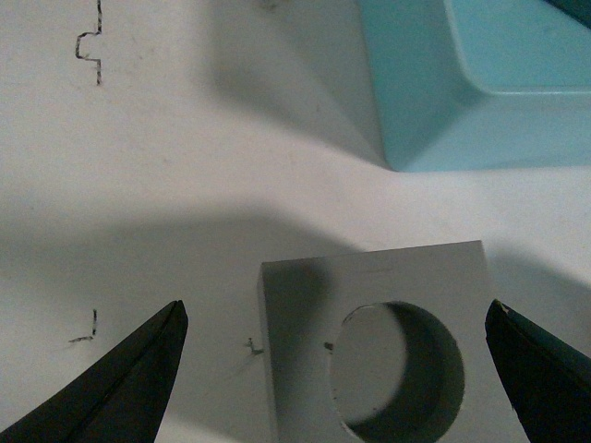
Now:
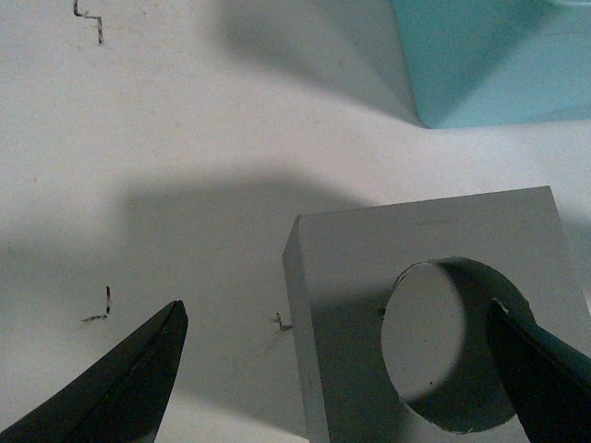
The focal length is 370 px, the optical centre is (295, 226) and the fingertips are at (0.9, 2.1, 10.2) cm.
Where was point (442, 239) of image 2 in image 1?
[386, 285]
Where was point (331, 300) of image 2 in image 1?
[287, 336]
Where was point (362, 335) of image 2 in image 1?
[312, 367]
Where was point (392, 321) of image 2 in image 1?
[343, 354]
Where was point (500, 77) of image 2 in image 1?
[451, 138]
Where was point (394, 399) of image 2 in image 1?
[337, 424]
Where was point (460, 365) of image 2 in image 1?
[399, 394]
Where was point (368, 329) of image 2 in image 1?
[318, 361]
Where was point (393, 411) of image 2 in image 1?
[336, 434]
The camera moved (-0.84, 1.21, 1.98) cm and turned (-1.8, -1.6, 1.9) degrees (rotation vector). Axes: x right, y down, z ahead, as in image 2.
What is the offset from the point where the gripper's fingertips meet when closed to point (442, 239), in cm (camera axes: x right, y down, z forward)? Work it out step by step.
Match in image 1: (386, 285)
Lens distortion: small
Without the rotation = (386, 285) rotated by (1.8, 1.6, -1.9) degrees = (398, 270)
Parallax in x = 398 - 442 = -44 px
Pixels from centre = 398 - 295 = 103 px
Depth = (focal length * move right - pixels from centre * move ahead) / parallax = (370 * (-0.84) - 103 * 1.98) / (-44) = (-310.8 - 203.94) / (-44) = -514.74 / (-44) = 11.7 cm
Right of the camera = (x - centre x) * depth / focal length = (442 - 295) * 11.7 / 370 = 4.6 cm
Down from the camera = (y - centre y) * depth / focal length = (239 - 226) * 11.7 / 370 = 0.4 cm
Offset = (right, down, depth) - fingertips = (4.6, 0.4, 11.7) - (0.9, 2.1, 10.2) = (3.7, -1.7, 1.5) cm
Between the fingers? no
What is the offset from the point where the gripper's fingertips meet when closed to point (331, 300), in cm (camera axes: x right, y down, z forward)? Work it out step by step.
Match in image 1: (287, 336)
Lens distortion: small
Without the rotation = (287, 336) rotated by (1.8, 1.6, -1.9) degrees = (301, 323)
Parallax in x = 301 - 331 = -30 px
Pixels from centre = 301 - 295 = 6 px
Depth = (focal length * move right - pixels from centre * move ahead) / parallax = (370 * (-0.84) - 6 * 1.98) / (-30) = (-310.8 - 11.88) / (-30) = -322.68 / (-30) = 10.8 cm
Right of the camera = (x - centre x) * depth / focal length = (331 - 295) * 10.8 / 370 = 1.1 cm
Down from the camera = (y - centre y) * depth / focal length = (300 - 226) * 10.8 / 370 = 2.2 cm
Offset = (right, down, depth) - fingertips = (1.1, 2.2, 10.8) - (0.9, 2.1, 10.2) = (0.2, 0.1, 0.6) cm
Between the fingers? maybe
